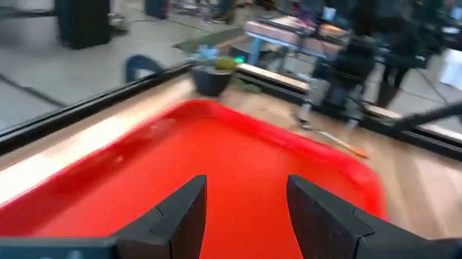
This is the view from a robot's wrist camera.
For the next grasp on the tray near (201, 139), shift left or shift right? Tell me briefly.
Left, no doubt.
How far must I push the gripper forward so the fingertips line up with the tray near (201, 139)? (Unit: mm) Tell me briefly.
298 mm in the pointing direction.
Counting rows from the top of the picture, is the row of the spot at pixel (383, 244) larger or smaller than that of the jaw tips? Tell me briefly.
The row number is larger for the spot at pixel (383, 244).
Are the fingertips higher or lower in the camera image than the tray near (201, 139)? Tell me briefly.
The fingertips are lower in the camera image.
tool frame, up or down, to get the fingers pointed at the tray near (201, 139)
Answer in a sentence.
It's down in the gripper's frame.
